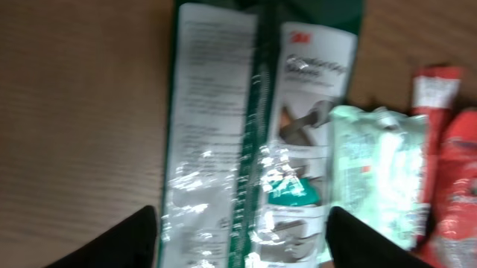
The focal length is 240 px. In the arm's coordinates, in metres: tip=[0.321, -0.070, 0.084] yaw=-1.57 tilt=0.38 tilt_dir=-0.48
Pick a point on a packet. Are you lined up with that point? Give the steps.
Packet: pixel (380, 136)
Spot straight below the gripper: (217, 166)
Error right in the image ≈ 0.121 m
Error up in the image ≈ 0.023 m
Image right, in the arm's axes = (cos(yaw), sin(yaw)) = (cos(-1.57), sin(-1.57)) = (0.001, -1.000)
Image up, in the arm's axes = (-sin(yaw), cos(yaw)) = (1.000, 0.001)
Move = error right × image right + error up × image up = 0.121 × (0.001, -1.000) + 0.023 × (1.000, 0.001) = (0.023, -0.121) m
New position = tip + move = (0.321, -0.070) + (0.023, -0.121) = (0.344, -0.191) m
Distance to move = √(0.023² + (-0.121)²) = 0.123 m
Lined up (within 0.02 m)? 0.123 ≥ 0.02, so no
